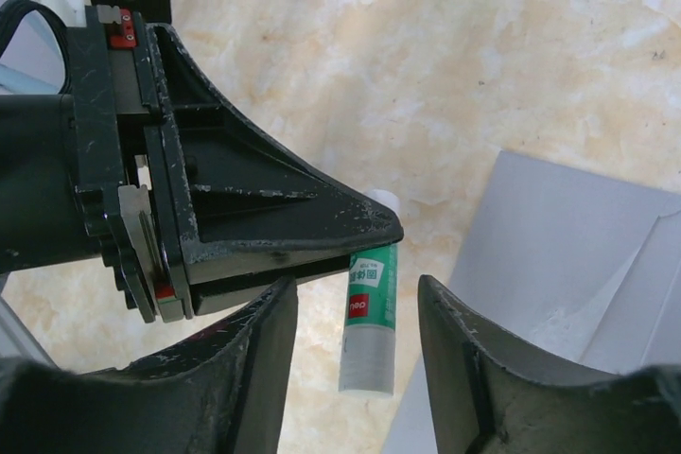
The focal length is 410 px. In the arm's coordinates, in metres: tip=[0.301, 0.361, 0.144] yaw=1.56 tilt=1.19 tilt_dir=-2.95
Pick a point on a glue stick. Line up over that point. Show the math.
Glue stick: at (369, 331)
Going straight down, the gripper lands at: (364, 288)
Error right in the image ~ 0.003 m
Error up in the image ~ -0.016 m
Image right, in the arm's axes = (cos(yaw), sin(yaw)) = (cos(1.56), sin(1.56)) = (0.011, 1.000)
Image up, in the arm's axes = (-sin(yaw), cos(yaw)) = (-1.000, 0.011)
Move = error right * image right + error up * image up = 0.003 * (0.011, 1.000) + (-0.016) * (-1.000, 0.011) = (0.016, 0.003) m
New position = tip + move = (0.301, 0.361) + (0.016, 0.003) = (0.317, 0.364) m
Length of the move = sqrt(0.016**2 + 0.003**2) = 0.016 m
Lined up already (within 0.02 m)? 0.016 < 0.02, so yes
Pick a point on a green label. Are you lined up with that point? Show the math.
Green label: at (372, 269)
Going straight down, the gripper lands at: (364, 288)
Error right in the image ~ 0.002 m
Error up in the image ~ 0.008 m
Image right, in the arm's axes = (cos(yaw), sin(yaw)) = (cos(1.56), sin(1.56)) = (0.011, 1.000)
Image up, in the arm's axes = (-sin(yaw), cos(yaw)) = (-1.000, 0.011)
Move = error right * image right + error up * image up = 0.002 * (0.011, 1.000) + 0.008 * (-1.000, 0.011) = (-0.008, 0.002) m
New position = tip + move = (0.301, 0.361) + (-0.008, 0.002) = (0.293, 0.363) m
Length of the move = sqrt((-0.008)**2 + 0.002**2) = 0.008 m
Lined up (within 0.02 m)? 0.008 < 0.02, so yes
